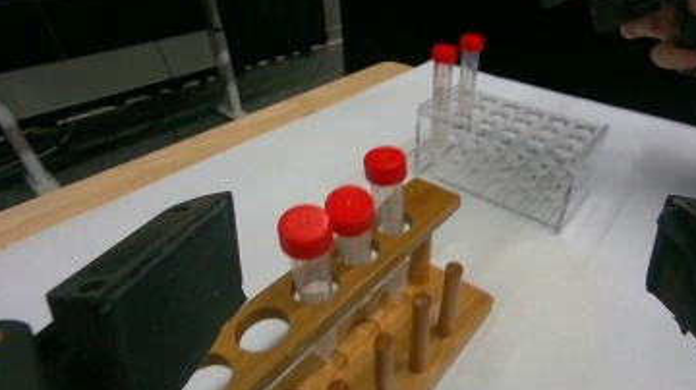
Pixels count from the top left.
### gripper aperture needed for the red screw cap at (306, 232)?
2.0 centimeters.

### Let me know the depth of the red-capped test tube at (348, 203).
17.7 centimeters.

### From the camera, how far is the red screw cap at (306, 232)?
15.8 centimeters.

